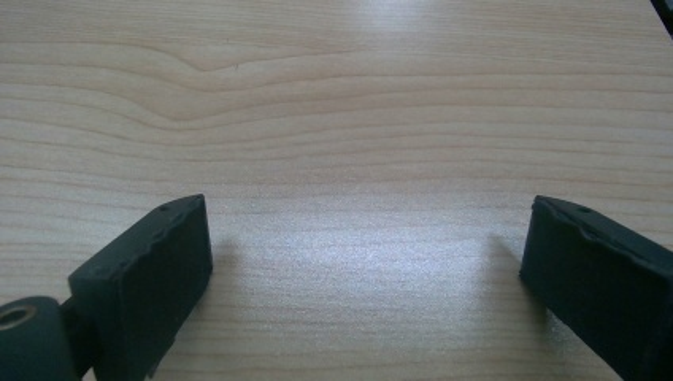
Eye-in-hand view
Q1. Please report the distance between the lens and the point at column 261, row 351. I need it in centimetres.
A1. 8.7 centimetres

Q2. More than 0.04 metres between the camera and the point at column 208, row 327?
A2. yes

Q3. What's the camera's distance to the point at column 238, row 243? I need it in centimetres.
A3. 10.0 centimetres

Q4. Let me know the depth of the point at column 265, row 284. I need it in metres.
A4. 0.095 metres

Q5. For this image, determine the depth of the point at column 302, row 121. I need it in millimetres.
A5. 120 millimetres

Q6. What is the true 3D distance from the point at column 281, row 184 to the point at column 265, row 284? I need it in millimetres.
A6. 31 millimetres

